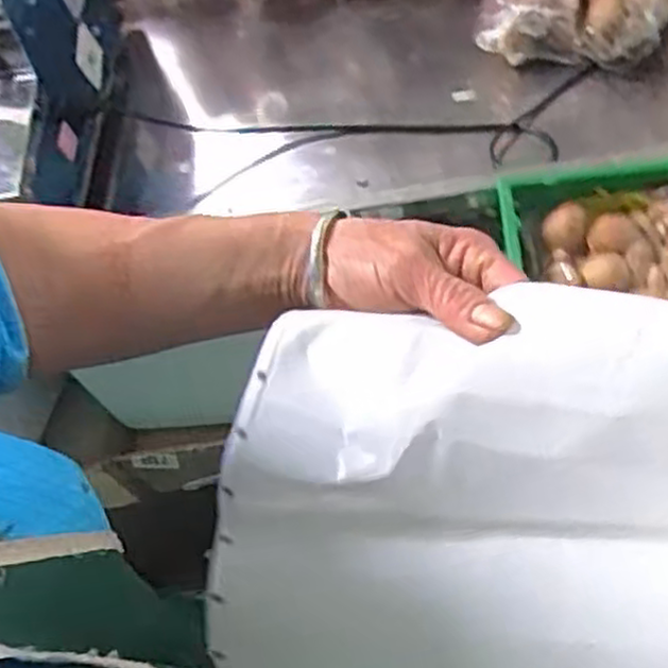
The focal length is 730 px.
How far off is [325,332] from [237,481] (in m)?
0.079

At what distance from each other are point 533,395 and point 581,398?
0.021 metres

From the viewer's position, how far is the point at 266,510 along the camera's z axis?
355 millimetres

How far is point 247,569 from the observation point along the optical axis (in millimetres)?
359

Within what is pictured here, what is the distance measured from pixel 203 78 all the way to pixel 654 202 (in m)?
0.643

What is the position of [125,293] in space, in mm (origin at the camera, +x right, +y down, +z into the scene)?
(-94, -12, 415)

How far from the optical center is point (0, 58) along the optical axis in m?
0.896

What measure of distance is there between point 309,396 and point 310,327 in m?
0.033

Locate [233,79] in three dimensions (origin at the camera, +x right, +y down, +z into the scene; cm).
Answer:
(-10.4, -29.7, 110.2)

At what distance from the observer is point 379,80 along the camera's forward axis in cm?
106.2

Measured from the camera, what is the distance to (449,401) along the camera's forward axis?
0.323 meters

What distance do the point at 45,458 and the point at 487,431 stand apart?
168mm

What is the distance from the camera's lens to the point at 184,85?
1.135 meters

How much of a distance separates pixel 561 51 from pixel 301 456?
68.7cm

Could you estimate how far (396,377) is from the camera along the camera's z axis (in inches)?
13.43

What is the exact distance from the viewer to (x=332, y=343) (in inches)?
14.14

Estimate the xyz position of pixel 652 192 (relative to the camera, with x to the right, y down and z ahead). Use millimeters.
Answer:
(307, -134, 708)

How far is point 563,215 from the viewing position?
69.2 cm
